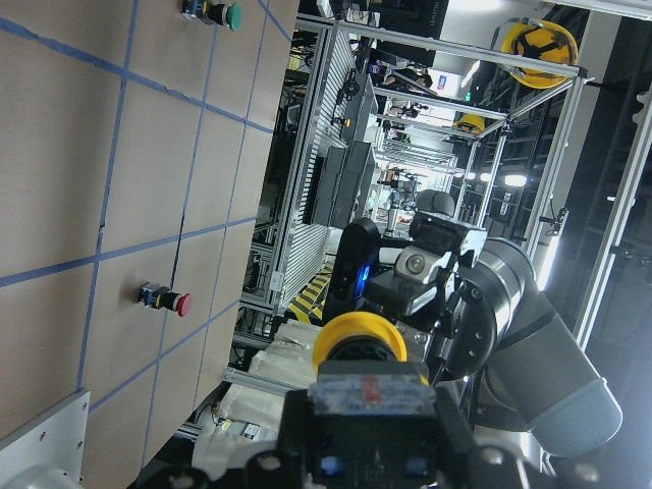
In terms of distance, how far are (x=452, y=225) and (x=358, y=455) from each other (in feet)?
0.48

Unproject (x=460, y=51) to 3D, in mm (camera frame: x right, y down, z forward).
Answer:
(570, -841, 2058)

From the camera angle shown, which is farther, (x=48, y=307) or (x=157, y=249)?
(x=157, y=249)

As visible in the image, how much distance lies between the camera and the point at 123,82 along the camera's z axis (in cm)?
59.1

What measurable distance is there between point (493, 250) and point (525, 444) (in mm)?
178

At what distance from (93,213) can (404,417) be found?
0.57 metres

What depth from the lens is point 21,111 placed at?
447 millimetres

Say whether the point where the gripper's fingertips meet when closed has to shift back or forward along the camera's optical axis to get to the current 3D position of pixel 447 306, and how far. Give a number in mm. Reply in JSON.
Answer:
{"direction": "forward", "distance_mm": 103}

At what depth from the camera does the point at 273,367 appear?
2.00 metres

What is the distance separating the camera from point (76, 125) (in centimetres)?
52.8

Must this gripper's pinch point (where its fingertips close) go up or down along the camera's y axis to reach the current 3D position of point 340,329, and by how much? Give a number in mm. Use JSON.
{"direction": "up", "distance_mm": 25}

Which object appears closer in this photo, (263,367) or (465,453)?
(465,453)

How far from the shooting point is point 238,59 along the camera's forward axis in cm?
93.2

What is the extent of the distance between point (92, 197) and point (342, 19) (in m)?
1.82

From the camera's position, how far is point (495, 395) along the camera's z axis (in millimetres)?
412

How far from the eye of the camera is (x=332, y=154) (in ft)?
7.79

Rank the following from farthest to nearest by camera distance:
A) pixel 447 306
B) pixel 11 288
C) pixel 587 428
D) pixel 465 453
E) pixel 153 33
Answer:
pixel 153 33 → pixel 11 288 → pixel 587 428 → pixel 447 306 → pixel 465 453

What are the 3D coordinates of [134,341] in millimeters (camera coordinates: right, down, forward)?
(-328, 165, 790)

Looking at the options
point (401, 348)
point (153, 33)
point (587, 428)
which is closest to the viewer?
point (401, 348)

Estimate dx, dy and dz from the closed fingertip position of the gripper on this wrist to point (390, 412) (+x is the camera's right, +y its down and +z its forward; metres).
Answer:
(0.004, -0.013, -0.034)

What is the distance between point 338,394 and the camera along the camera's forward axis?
13.1 cm

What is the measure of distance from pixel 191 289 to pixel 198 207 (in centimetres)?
18.4

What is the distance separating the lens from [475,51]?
80.41 inches

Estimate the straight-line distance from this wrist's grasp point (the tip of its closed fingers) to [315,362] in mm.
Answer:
31

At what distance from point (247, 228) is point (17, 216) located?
2.609 feet

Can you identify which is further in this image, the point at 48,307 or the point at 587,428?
the point at 48,307

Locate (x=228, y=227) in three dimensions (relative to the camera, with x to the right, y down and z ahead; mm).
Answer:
(-240, -38, 1113)
